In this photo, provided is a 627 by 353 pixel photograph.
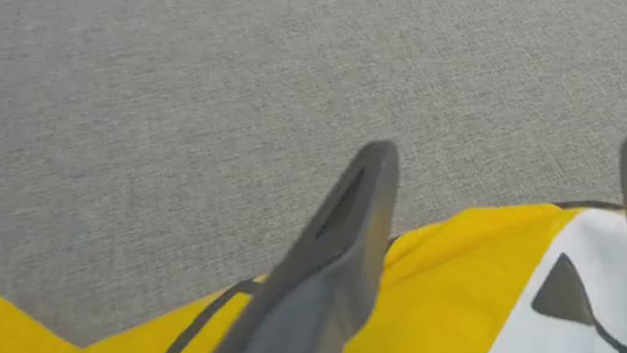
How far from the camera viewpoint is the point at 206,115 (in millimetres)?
234

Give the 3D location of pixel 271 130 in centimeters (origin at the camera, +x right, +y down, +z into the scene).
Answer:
(-1.4, -1.8, 22.7)

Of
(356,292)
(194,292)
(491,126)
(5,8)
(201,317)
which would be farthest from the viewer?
(5,8)

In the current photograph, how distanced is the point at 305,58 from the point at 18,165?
10.4 centimetres

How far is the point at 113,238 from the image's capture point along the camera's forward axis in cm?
20.8

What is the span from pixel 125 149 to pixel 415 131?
0.102 m

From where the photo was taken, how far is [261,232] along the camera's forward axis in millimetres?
203

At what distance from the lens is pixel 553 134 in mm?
214

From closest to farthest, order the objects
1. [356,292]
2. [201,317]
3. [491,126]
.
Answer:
[356,292], [201,317], [491,126]

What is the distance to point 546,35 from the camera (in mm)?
247

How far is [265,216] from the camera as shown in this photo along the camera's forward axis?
0.674ft

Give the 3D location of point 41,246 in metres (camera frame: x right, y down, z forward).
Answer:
(-0.080, 0.021, 0.209)

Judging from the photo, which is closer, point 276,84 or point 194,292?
point 194,292

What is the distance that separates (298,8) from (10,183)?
126mm

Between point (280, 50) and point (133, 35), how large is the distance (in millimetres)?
61

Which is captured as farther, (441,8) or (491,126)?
(441,8)

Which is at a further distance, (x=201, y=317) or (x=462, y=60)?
(x=462, y=60)

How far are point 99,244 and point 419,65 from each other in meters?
0.130

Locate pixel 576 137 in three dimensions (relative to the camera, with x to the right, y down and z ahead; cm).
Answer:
(10.1, -1.5, 21.2)

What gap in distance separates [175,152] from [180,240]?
0.118ft

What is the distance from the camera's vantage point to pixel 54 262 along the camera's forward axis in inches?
8.09

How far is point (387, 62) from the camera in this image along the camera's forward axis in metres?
0.243

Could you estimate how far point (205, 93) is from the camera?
0.242 m
